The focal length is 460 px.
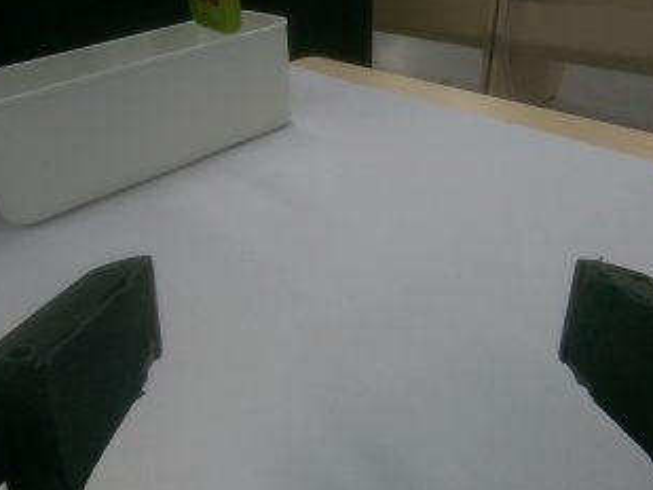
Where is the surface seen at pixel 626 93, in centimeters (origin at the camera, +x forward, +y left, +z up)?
(211.5, -137.1, 69.1)

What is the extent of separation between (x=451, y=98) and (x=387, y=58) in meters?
2.206

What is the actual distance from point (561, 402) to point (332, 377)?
100 millimetres

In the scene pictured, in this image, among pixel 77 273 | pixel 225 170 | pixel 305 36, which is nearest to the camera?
pixel 77 273

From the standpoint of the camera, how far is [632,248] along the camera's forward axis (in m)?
0.272

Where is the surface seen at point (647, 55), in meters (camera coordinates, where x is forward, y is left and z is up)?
(1.394, -0.967, 0.570)

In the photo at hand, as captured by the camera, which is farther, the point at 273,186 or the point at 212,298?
the point at 273,186

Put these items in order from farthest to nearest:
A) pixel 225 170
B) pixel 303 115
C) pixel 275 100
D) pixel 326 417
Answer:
1. pixel 303 115
2. pixel 275 100
3. pixel 225 170
4. pixel 326 417

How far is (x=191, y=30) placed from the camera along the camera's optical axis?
1.489 feet

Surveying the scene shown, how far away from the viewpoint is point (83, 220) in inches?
13.64

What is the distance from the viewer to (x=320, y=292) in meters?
0.265

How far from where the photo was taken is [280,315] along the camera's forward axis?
9.95 inches

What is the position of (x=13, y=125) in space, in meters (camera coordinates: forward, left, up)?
(0.304, 0.212, 0.081)

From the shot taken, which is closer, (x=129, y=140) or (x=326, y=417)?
(x=326, y=417)

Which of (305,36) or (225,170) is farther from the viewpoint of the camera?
(305,36)

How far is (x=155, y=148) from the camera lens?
37.4 cm

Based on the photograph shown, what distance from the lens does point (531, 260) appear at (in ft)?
0.889

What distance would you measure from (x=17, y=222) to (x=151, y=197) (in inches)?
3.88

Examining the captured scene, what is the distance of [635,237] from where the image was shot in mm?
280

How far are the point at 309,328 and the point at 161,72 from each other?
0.236 meters

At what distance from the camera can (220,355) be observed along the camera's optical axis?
23.4 cm

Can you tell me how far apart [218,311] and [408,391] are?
4.50 inches

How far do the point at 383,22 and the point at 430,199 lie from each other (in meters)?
1.825
